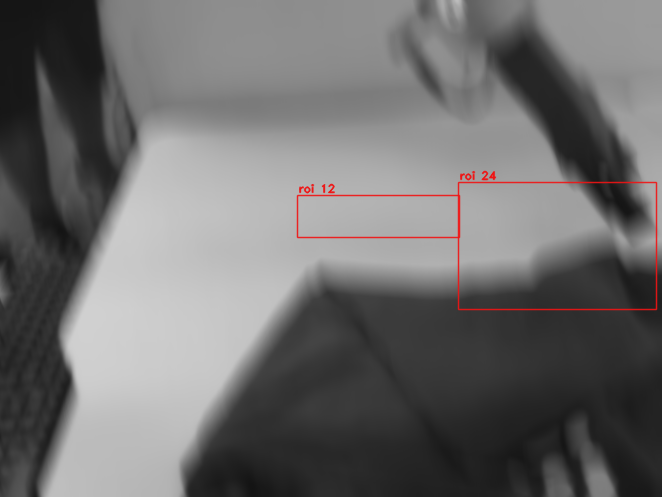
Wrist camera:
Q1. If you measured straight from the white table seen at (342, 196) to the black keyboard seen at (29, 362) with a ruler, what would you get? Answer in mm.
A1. 399mm

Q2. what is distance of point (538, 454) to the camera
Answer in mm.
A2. 354mm

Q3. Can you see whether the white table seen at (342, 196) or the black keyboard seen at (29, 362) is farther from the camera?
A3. the black keyboard

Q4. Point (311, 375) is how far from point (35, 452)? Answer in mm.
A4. 351mm

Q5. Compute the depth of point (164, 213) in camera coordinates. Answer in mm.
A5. 583mm

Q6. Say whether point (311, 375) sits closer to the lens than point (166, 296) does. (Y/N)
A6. Y

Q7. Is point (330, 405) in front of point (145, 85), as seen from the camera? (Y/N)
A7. Y

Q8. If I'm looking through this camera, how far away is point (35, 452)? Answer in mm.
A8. 604mm

